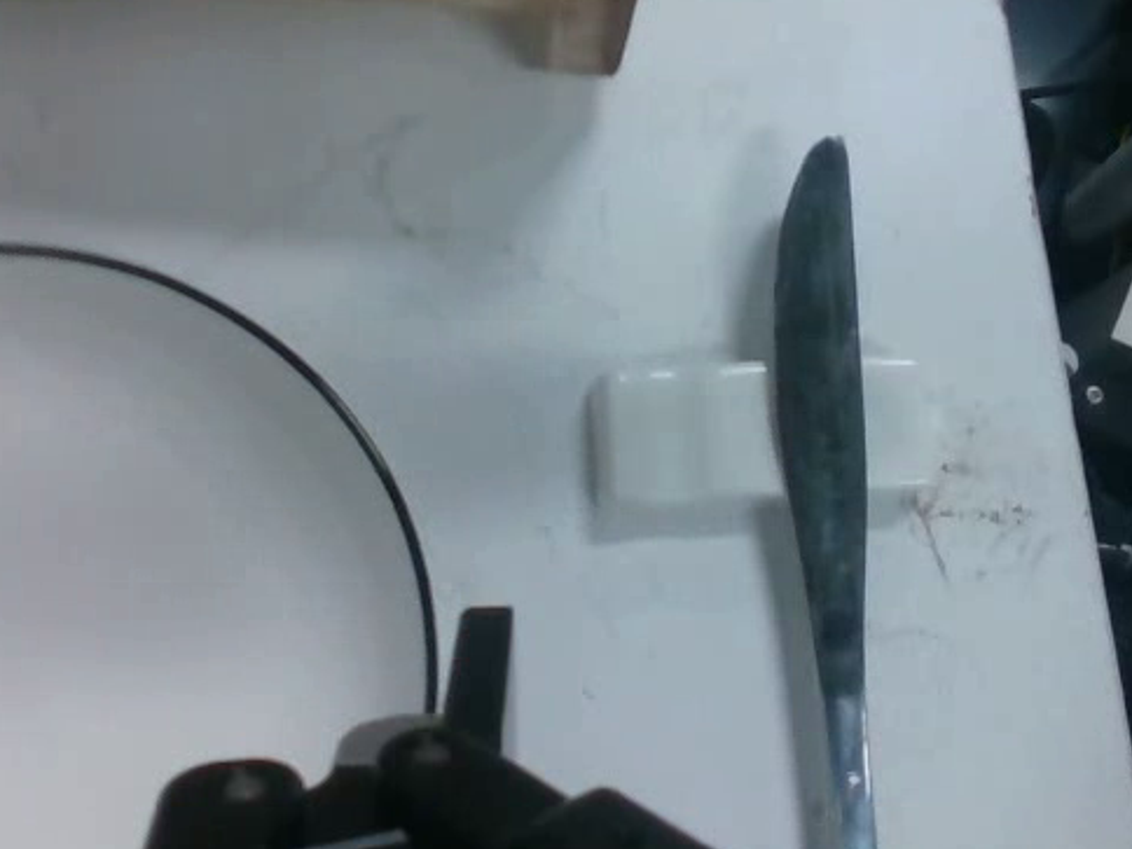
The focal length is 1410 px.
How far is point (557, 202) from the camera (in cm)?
32.4
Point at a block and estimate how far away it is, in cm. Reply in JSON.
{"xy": [665, 438], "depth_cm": 29.9}
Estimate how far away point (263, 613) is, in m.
0.30
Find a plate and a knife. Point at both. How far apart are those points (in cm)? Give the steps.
Plate: pixel (71, 609), depth ≈ 29.7 cm
Knife: pixel (822, 443), depth ≈ 29.7 cm
Difference across the image ≈ 16.1 cm
Depth difference = 29.7 - 29.7 = 0.0 cm
Straight-line distance = sqrt(difference across the image^2 + depth difference^2) = sqrt(16.1^2 + 0.0^2) = 16.1 cm
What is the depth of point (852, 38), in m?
0.34
